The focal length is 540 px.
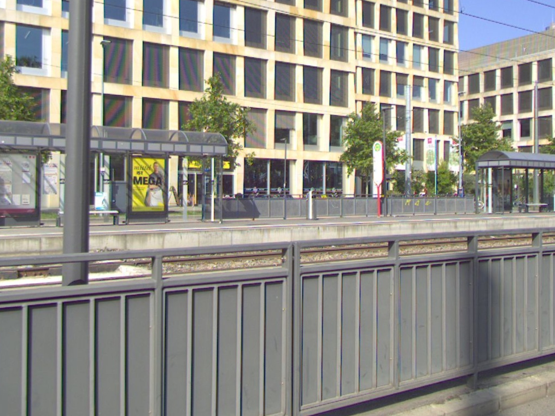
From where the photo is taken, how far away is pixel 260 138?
137ft

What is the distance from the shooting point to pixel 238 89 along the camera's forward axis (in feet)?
132

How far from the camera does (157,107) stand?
36.9 metres

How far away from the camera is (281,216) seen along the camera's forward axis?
18991 mm

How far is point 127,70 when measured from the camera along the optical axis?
35.5 meters

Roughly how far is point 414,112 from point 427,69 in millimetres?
5467

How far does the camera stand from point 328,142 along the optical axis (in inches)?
1801

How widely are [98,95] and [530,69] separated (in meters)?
63.4

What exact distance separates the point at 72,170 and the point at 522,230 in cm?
1846

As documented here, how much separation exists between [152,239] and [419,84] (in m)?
59.7

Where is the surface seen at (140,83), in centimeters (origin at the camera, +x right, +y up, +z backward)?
(-937, 812, -3580)

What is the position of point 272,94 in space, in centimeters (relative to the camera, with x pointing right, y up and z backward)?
(-44, 866, -4221)

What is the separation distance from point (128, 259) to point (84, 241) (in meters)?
2.42

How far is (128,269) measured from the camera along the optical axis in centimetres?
992

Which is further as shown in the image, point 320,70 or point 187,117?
point 320,70

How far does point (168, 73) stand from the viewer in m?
37.0

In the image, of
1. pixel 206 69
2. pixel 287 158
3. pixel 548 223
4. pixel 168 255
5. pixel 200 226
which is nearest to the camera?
pixel 168 255

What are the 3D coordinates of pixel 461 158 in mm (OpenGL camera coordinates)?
(15634, 4130, -47119)

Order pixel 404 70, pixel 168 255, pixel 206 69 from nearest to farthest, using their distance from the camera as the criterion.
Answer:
pixel 168 255
pixel 206 69
pixel 404 70

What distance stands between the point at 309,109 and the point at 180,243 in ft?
106

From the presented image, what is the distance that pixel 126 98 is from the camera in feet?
117

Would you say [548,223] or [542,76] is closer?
[548,223]

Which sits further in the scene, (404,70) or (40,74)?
(404,70)
